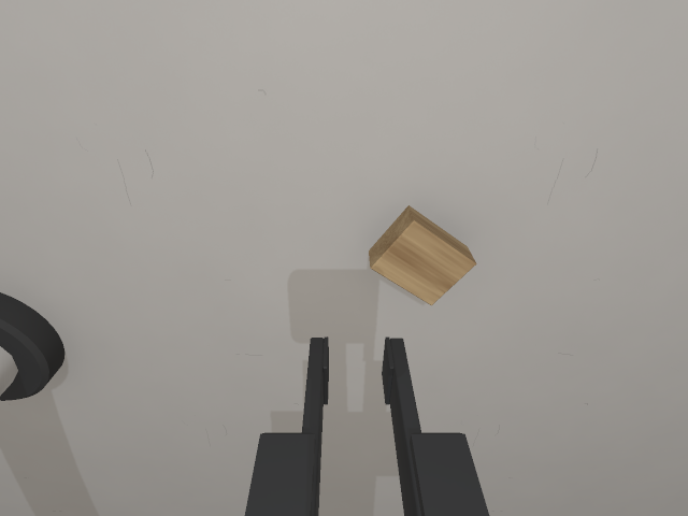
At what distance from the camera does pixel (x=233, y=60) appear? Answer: 171 millimetres.
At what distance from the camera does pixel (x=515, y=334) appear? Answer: 261 millimetres.
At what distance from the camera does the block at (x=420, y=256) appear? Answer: 203 millimetres.
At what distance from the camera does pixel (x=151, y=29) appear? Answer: 165 millimetres.
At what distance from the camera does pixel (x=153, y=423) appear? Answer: 314 millimetres.
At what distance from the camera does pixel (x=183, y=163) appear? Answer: 197 millimetres.
